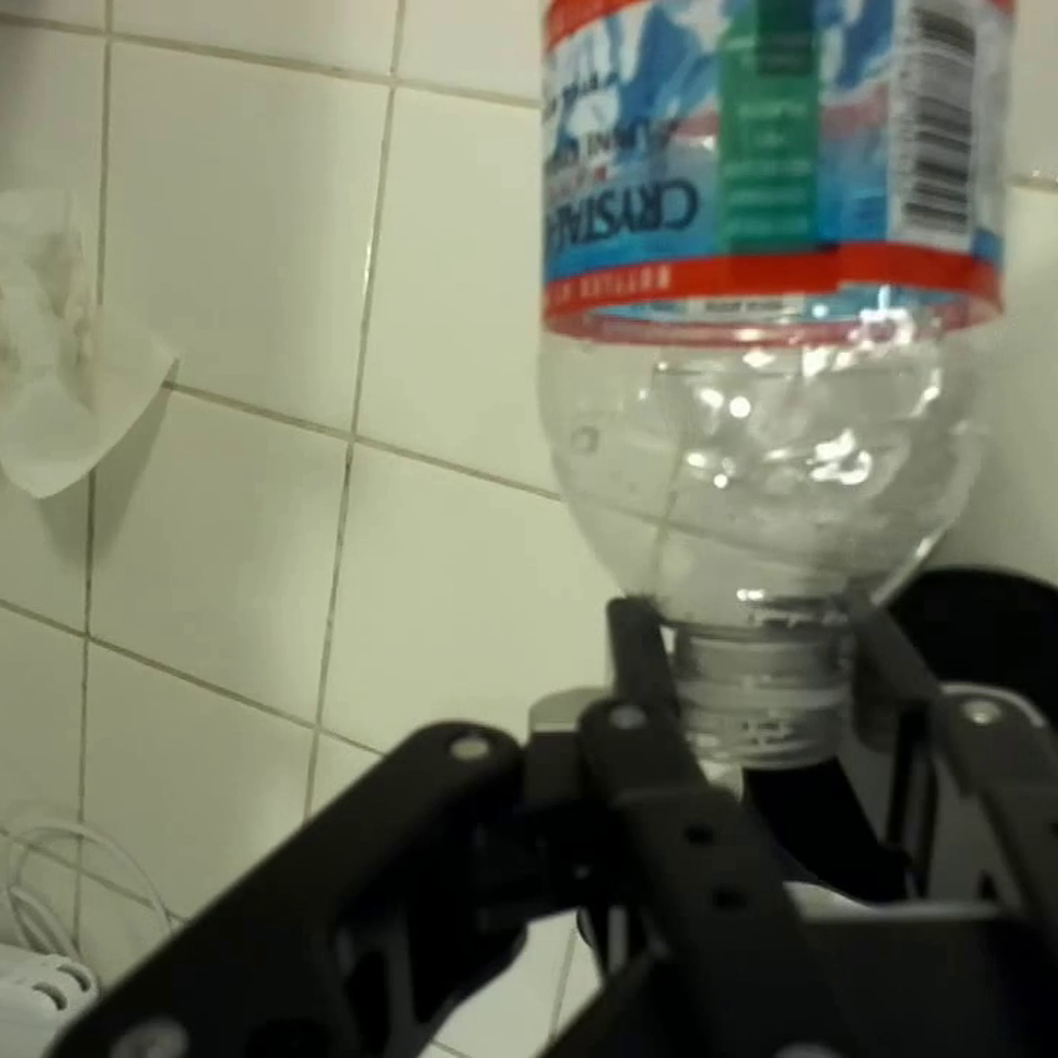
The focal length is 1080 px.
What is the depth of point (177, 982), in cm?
8.6
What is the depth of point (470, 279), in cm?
32.5
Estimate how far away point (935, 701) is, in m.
0.132
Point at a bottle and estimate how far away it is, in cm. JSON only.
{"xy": [773, 130], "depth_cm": 13.0}
